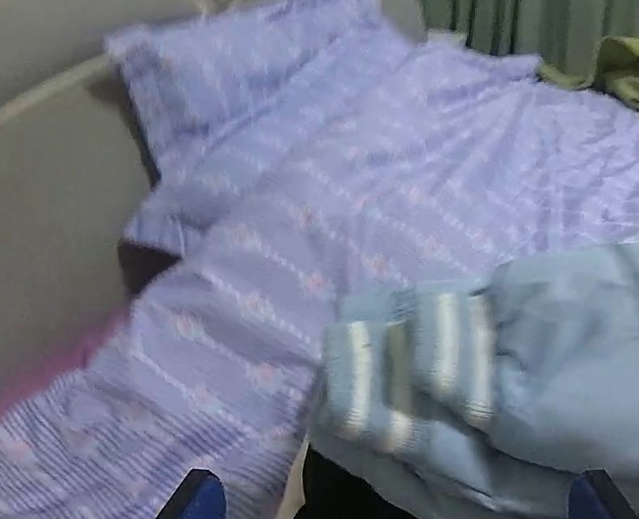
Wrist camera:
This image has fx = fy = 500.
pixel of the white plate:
white plate not found
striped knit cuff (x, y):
[459, 358]
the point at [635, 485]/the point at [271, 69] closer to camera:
the point at [635, 485]
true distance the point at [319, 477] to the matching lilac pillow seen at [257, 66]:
64 centimetres
